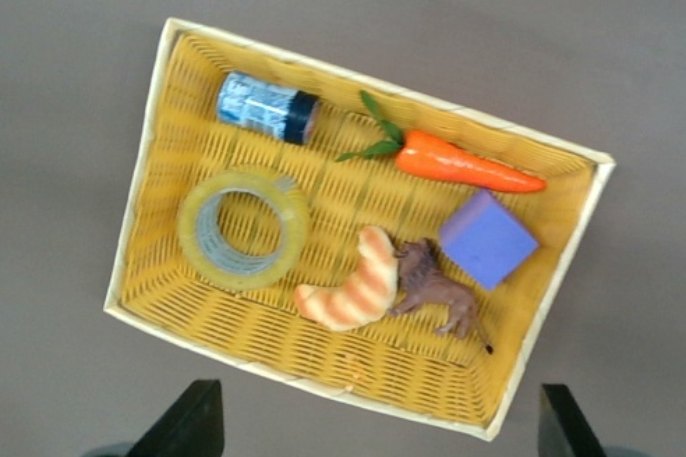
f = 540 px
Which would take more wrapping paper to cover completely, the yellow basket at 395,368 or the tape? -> The yellow basket
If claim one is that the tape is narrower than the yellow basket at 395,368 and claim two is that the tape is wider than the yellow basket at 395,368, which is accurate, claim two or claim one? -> Claim one
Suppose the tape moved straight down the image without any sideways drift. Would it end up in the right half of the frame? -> No
